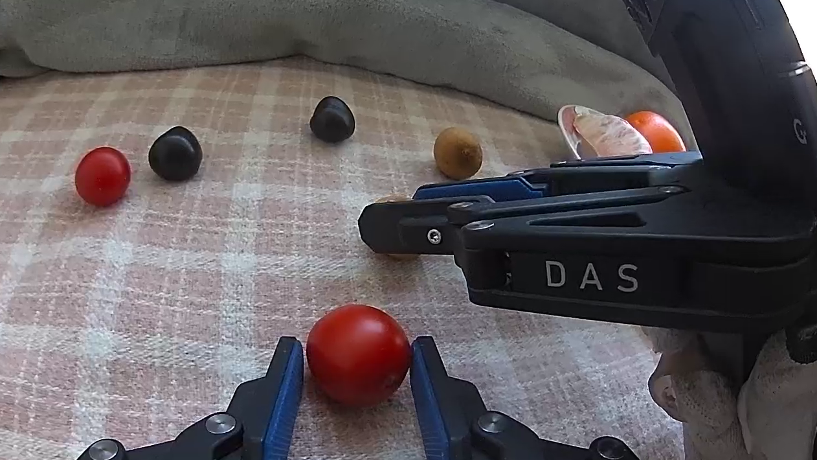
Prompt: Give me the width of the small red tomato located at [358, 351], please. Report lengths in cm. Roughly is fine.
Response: 3 cm

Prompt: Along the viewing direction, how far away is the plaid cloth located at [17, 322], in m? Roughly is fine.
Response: 0.10 m

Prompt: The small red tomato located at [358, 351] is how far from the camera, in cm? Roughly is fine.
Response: 11 cm

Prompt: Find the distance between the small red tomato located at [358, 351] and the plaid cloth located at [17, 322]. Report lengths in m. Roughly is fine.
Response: 0.12 m

